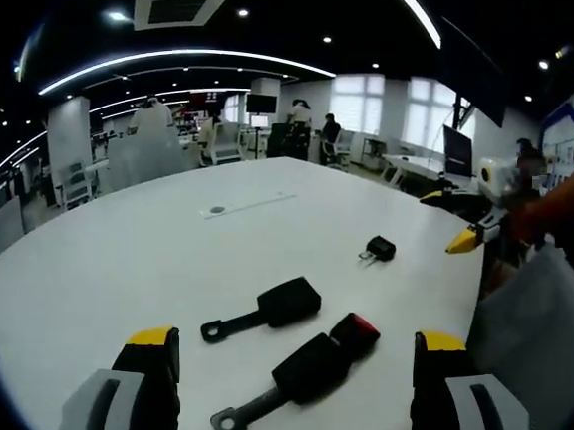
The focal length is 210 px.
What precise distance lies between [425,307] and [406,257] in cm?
13.7

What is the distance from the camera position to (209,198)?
2.072ft

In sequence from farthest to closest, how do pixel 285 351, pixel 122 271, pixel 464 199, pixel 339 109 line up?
pixel 339 109 → pixel 122 271 → pixel 464 199 → pixel 285 351

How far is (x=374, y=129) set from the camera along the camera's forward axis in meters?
4.066

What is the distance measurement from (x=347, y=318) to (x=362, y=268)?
0.471 ft

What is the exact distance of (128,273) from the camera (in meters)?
0.301

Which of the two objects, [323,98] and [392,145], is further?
[323,98]

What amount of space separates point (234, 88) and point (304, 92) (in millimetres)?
2055

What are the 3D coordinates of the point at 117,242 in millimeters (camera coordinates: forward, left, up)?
(386, 413, -57)

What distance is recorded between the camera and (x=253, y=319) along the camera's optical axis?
0.805 feet

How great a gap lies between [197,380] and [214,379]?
0.066ft

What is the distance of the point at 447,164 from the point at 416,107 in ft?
12.248

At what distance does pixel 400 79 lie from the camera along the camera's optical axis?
327.2 cm

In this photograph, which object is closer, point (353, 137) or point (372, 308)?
point (372, 308)

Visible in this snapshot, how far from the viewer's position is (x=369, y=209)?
0.588 metres

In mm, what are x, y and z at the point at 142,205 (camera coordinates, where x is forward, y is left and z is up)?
(585, 485, 41)

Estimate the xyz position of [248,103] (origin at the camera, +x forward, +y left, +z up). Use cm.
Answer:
(283.4, 58.3, 170.2)

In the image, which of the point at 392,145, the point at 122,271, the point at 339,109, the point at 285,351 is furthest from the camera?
the point at 339,109

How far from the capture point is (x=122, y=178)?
894mm

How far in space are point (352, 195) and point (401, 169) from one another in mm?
1608

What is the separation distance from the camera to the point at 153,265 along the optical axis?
0.330 meters

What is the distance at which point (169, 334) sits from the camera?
78mm
